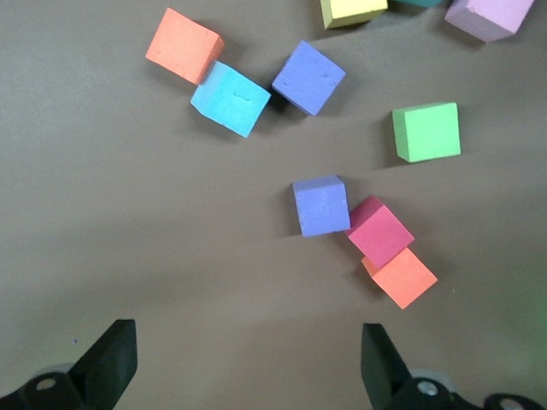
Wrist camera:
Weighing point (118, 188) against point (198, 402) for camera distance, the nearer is point (118, 188).
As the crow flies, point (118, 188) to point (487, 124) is 49.4 cm.
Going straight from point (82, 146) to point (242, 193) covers 21.9 cm.
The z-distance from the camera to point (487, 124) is 49.4 cm.
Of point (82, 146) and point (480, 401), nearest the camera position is point (82, 146).
